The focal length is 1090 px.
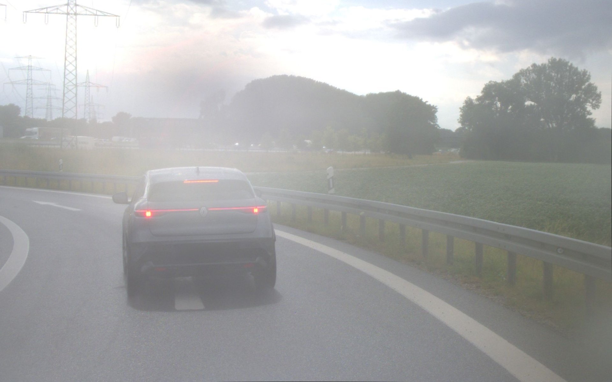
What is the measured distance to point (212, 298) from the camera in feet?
38.8

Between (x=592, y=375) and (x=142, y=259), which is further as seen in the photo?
(x=142, y=259)

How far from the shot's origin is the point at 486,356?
849 centimetres

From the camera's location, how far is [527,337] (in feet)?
30.6

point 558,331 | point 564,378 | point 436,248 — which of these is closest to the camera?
point 564,378

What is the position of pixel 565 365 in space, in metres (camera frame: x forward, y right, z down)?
(7.92, 1.90, 1.29)

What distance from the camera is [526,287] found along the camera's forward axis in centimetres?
1303

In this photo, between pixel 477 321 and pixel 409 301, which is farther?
pixel 409 301

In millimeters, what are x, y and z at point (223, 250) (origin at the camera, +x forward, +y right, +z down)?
(11867, -875, 682)

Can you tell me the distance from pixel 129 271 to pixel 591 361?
540 cm

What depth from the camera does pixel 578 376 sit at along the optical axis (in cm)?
747

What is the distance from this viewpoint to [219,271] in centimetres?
1184

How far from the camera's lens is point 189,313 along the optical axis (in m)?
11.7

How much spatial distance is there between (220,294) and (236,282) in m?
0.22

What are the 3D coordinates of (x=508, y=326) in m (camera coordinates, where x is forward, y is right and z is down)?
(10.51, 1.97, 1.33)

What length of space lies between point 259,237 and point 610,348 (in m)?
4.26

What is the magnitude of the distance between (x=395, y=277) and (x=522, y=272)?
193 cm

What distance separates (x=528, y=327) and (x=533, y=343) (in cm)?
96

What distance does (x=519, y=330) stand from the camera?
9733mm

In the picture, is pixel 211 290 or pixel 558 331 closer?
pixel 558 331

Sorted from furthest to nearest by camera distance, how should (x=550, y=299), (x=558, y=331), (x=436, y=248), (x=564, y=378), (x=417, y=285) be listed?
(x=436, y=248)
(x=417, y=285)
(x=550, y=299)
(x=558, y=331)
(x=564, y=378)

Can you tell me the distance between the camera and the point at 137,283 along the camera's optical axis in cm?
1173

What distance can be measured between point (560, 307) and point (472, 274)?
9.56 feet
